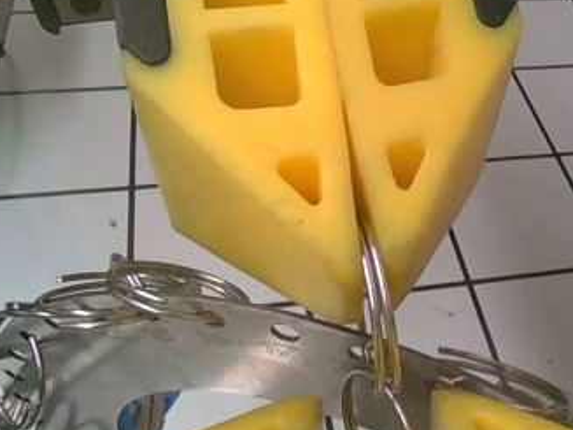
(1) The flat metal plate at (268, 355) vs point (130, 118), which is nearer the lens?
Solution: flat metal plate at (268, 355)
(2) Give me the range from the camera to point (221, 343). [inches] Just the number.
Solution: 4.7
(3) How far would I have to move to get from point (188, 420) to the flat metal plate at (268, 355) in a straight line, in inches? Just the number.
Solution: 10.4
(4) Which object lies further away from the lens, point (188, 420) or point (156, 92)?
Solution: point (188, 420)
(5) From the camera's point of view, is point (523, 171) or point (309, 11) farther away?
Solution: point (523, 171)
